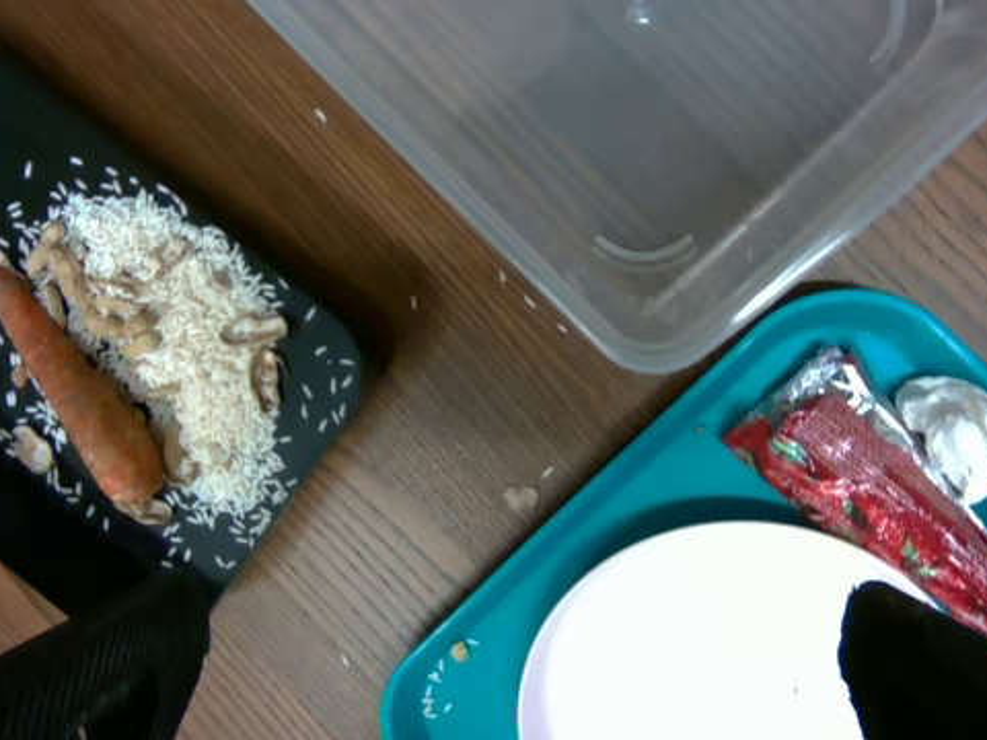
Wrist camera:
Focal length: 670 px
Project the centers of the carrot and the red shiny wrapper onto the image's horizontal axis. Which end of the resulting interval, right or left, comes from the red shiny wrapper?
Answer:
Right.
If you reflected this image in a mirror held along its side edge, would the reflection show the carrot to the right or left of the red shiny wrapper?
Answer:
Right.
